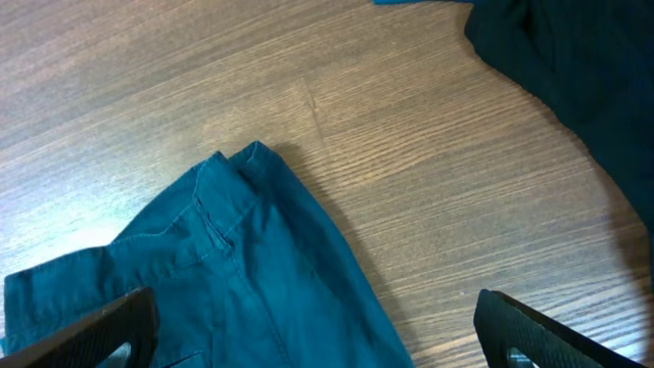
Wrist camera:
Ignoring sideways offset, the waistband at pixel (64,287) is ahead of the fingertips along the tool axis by 12.5 centimeters.
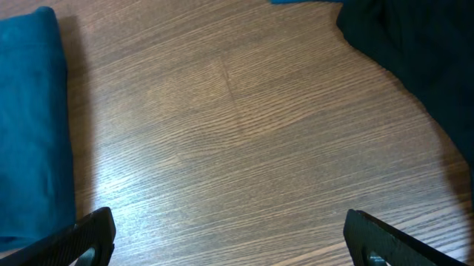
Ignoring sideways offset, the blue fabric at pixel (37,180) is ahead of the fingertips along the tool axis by 12.9 centimeters.
